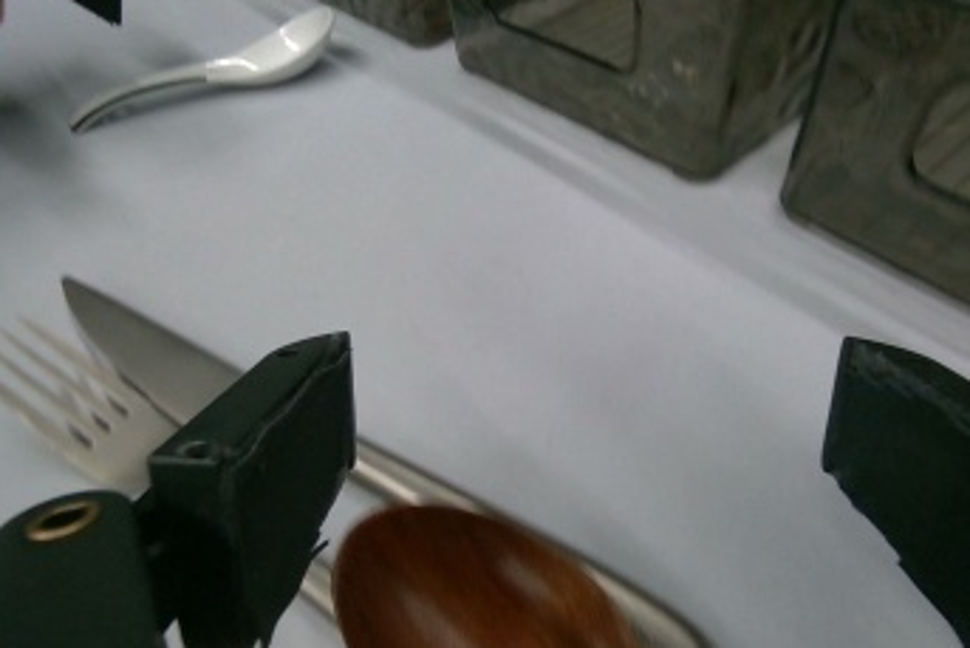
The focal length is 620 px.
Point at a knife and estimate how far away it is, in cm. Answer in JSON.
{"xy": [142, 352], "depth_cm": 18.7}
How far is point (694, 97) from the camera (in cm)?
20.3
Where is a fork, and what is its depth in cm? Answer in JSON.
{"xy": [52, 386], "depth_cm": 18.8}
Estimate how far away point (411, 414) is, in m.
0.170
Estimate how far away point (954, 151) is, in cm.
21.5
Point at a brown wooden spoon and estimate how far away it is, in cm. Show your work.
Pixel: (479, 587)
Endpoints: (332, 581), (595, 581)
Apparent size = 595 − 332 = 263 px
Actual size ≈ 5.1 cm
Depth = focal length × actual size / apparent size = 620 × 5.1 / 263 = 12.0 cm
